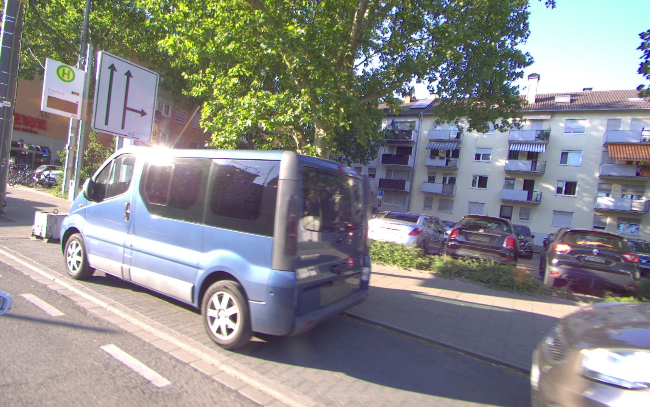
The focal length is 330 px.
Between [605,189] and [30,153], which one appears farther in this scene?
[605,189]

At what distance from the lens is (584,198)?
30.4 meters

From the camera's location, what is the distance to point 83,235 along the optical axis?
4.72 metres

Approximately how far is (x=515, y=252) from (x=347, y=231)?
643 cm

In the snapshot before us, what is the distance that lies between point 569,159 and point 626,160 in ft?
14.3

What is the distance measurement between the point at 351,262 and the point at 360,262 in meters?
0.28

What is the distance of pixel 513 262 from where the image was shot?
8.13 meters

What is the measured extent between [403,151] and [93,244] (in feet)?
139

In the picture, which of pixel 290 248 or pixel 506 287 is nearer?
pixel 290 248

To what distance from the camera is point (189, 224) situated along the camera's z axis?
11.4 feet

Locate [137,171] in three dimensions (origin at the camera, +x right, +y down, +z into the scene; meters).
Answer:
(-2.32, -0.49, 4.09)

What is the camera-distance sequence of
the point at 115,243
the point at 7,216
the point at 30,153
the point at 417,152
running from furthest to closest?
the point at 417,152 > the point at 30,153 > the point at 7,216 > the point at 115,243

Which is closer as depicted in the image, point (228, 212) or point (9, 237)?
point (228, 212)

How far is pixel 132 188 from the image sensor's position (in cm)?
409

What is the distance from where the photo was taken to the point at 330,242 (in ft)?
11.1

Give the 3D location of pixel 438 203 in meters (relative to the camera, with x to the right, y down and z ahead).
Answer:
(12.37, -0.97, 36.93)

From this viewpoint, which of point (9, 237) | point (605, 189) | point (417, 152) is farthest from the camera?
point (417, 152)

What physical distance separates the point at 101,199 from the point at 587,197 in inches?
1461

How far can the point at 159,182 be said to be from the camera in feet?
13.2

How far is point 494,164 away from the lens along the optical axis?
3426 centimetres

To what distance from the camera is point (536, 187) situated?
1271 inches

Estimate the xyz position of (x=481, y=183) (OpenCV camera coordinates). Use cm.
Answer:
(1830, -323, 3937)

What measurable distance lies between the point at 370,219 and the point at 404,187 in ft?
113
